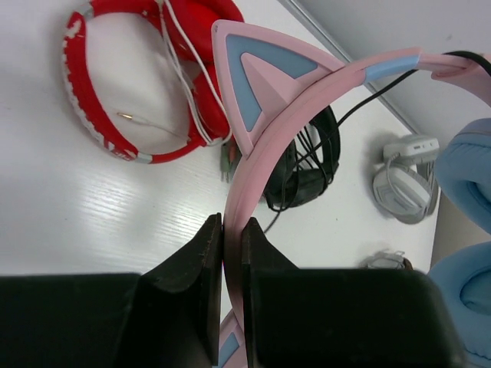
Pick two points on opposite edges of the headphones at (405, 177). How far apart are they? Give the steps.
Actual size ~ 17.6 cm
Edge pixels: (403, 221), (407, 135)
Size in pixels = sqrt((407 - 403)**2 + (221 - 135)**2) = 86 px
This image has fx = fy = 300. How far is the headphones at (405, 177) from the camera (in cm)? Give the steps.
Depth = focal length * actual size / size in pixels = 300 * 17.6 / 86 = 61.4 cm
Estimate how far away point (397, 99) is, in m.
0.689
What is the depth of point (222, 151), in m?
0.382
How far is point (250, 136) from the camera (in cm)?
11.8
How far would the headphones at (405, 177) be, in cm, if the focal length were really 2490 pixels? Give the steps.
Depth = focal length * actual size / size in pixels = 2490 * 17.6 / 86 = 509.6 cm
